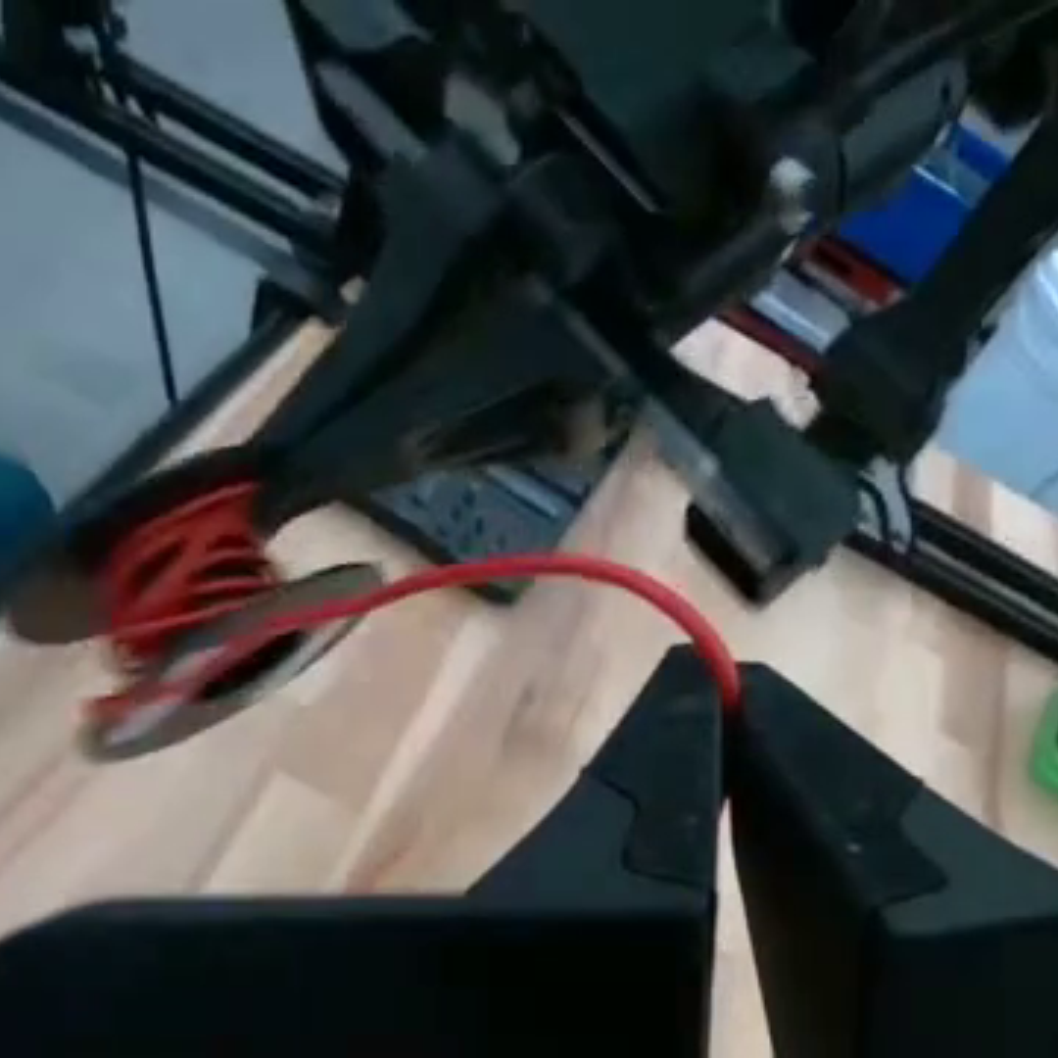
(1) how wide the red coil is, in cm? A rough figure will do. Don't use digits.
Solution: Two centimetres
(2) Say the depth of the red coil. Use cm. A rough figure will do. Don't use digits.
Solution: Eighteen centimetres
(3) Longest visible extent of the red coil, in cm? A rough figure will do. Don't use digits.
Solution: Three centimetres
